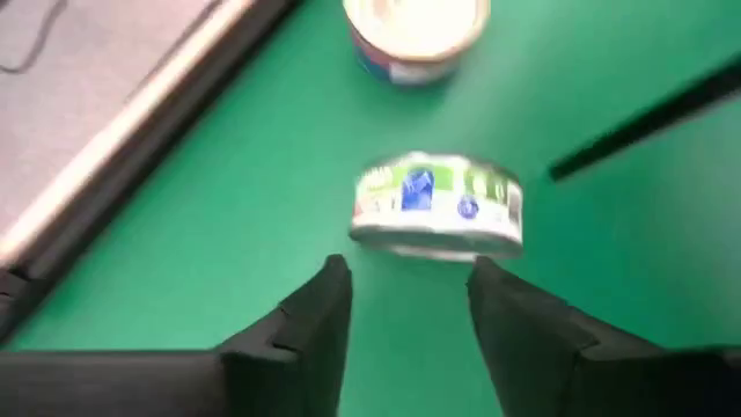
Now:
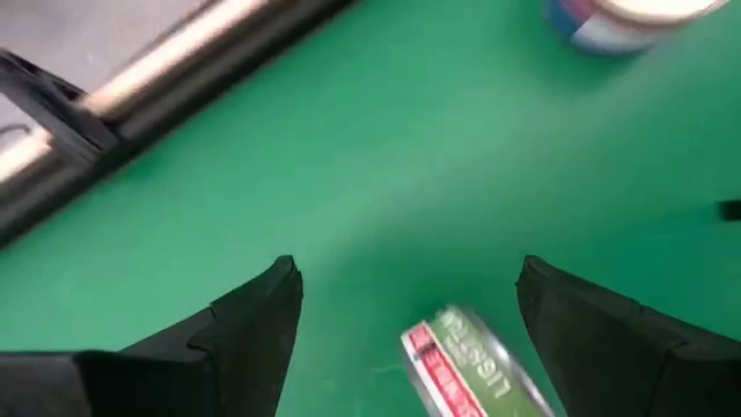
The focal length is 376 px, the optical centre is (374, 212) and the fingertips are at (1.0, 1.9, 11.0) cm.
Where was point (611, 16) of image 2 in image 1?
[410, 63]
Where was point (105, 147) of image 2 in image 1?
[16, 293]
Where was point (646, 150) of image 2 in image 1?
[481, 147]
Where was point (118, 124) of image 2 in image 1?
[23, 269]
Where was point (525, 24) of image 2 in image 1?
[355, 80]
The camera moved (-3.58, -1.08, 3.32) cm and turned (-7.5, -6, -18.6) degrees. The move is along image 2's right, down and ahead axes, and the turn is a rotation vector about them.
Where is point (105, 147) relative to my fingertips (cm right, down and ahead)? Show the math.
Match in image 1: (16, 293)
Lens distortion: small, but the parallax is too slight for a reliable depth
Estimated depth ≈ 18.8 cm
Right of the camera ≈ -13.6 cm
Down from the camera ≈ -3.3 cm
Offset = (right, down, depth) − fingertips = (-13.6, -3.3, 18.8) − (1.0, 1.9, 11.0) = (-14.6, -5.2, 7.8) cm
Is that point where the fingertips would close? no
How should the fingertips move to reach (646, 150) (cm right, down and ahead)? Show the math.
Match in image 1: (481, 147)
Lens distortion: small
With the camera's turn undone = (481, 147) rotated by (7.5, 6, 18.6) degrees = (553, 139)
Parallax in x = 553 − 646 = -93 px
Pixels from centre = 553 − 374 = 179 px
Depth = (focal length × move right − pixels from centre × move ahead) / parallax = (376 × (-3.58) − 179 × 3.32) / (-93) = (-1346.08 − 594.28) / (-93) = -1940.36 / (-93) = 20.9 cm
Right of the camera ≈ 15.4 cm
Down from the camera ≈ -3.5 cm
Offset = (right, down, depth) − fingertips = (15.4, -3.5, 20.9) − (1.0, 1.9, 11.0) = (14.4, -5.4, 9.9) cm
Is that point where the fingertips would close? no
